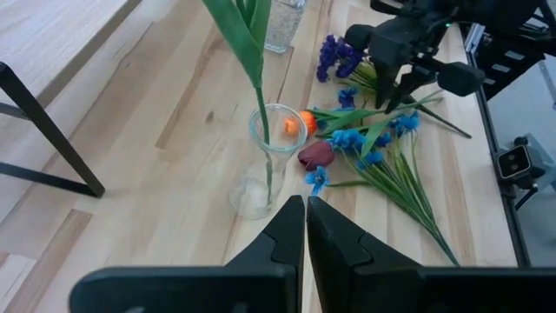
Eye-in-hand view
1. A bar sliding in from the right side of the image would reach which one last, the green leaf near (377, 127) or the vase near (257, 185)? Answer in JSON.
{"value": "the vase"}
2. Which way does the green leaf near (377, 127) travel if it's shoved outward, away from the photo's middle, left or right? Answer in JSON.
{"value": "right"}
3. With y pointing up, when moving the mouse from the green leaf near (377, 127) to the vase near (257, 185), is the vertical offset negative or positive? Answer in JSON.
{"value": "negative"}
